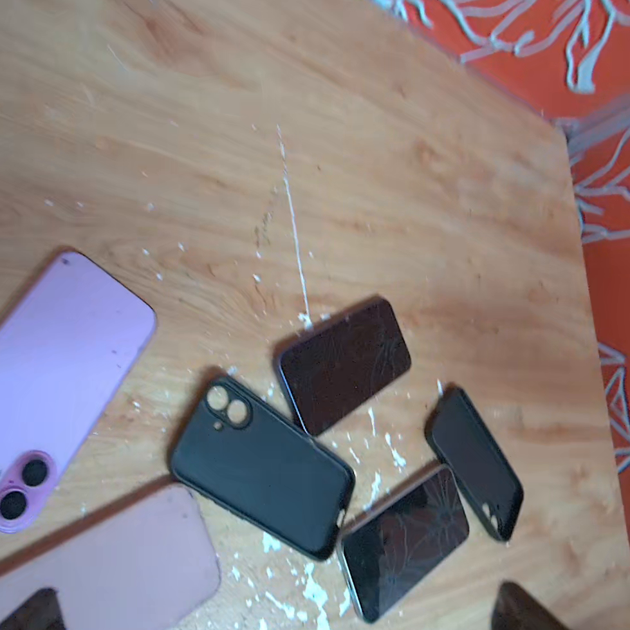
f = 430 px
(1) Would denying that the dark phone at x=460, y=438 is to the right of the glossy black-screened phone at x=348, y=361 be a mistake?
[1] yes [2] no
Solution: 1
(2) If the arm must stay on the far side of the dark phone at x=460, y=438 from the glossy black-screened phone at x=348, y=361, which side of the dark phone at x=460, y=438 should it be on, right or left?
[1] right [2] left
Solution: 1
